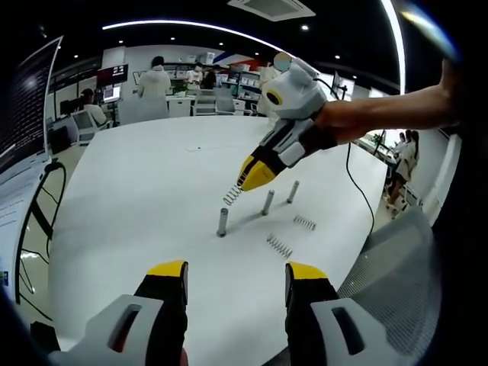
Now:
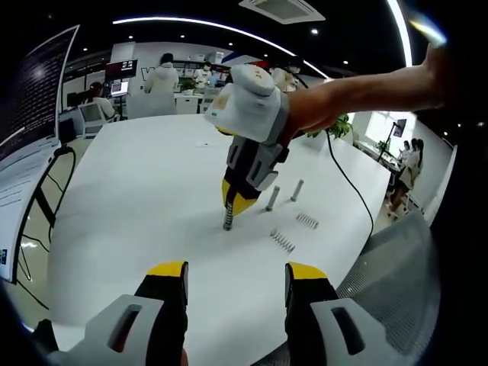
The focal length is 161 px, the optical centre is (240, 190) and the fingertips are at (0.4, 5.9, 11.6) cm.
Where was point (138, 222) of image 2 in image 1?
[135, 231]
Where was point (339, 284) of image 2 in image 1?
[341, 285]
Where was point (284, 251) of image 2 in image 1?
[281, 256]
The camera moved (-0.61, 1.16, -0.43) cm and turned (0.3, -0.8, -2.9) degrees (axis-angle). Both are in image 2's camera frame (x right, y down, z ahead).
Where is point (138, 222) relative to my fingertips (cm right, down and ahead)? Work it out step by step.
Match in image 1: (135, 231)
Lens distortion: too large to triangulate
Depth ≈ 24.7 cm
Right of the camera ≈ -18.5 cm
Down from the camera ≈ 5.9 cm
Offset = (right, down, depth) - fingertips = (-18.5, 5.9, 24.7) - (0.4, 5.9, 11.6) = (-18.9, 0.0, 13.1) cm
Between the fingers? no
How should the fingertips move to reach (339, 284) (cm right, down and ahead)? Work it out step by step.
Match in image 1: (341, 285)
Lens distortion: too large to triangulate
Depth ≈ 21.0 cm
Right of the camera ≈ 17.8 cm
Down from the camera ≈ 16.9 cm
Offset = (right, down, depth) - fingertips = (17.8, 16.9, 21.0) - (0.4, 5.9, 11.6) = (17.4, 11.0, 9.4) cm
Between the fingers? no
